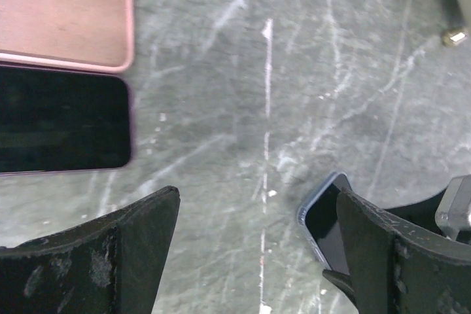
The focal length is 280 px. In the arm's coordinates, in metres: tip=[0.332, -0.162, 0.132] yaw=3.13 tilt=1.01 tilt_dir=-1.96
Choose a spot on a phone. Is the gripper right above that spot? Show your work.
Phone: pixel (61, 109)
Going straight down, the gripper lands at: (193, 179)
Error right in the picture ~ -0.097 m
Error up in the picture ~ 0.051 m
Picture right, in the arm's axes = (cos(yaw), sin(yaw)) = (cos(3.13), sin(3.13)) = (-1.000, 0.012)
Picture up, in the arm's axes = (-sin(yaw), cos(yaw)) = (-0.012, -1.000)
Move = error right * picture right + error up * picture up = -0.097 * (-1.000, 0.012) + 0.051 * (-0.012, -1.000) = (0.096, -0.052) m
Target = tip + move = (0.332, -0.162) + (0.096, -0.052) = (0.428, -0.214) m
Length of the move = sqrt(0.096**2 + (-0.052)**2) = 0.109 m
Lined up (within 0.02 m)? 0.109 >= 0.02, so no
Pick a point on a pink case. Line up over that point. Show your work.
Pink case: pixel (63, 34)
Going straight down, the gripper lands at: (193, 179)
Error right in the picture ~ -0.097 m
Error up in the picture ~ 0.105 m
Picture right, in the arm's axes = (cos(yaw), sin(yaw)) = (cos(3.13), sin(3.13)) = (-1.000, 0.012)
Picture up, in the arm's axes = (-sin(yaw), cos(yaw)) = (-0.012, -1.000)
Move = error right * picture right + error up * picture up = -0.097 * (-1.000, 0.012) + 0.105 * (-0.012, -1.000) = (0.096, -0.106) m
Target = tip + move = (0.332, -0.162) + (0.096, -0.106) = (0.428, -0.268) m
Length of the move = sqrt(0.096**2 + (-0.106)**2) = 0.143 m
Already lined up (within 0.02 m)? 0.143 >= 0.02, so no
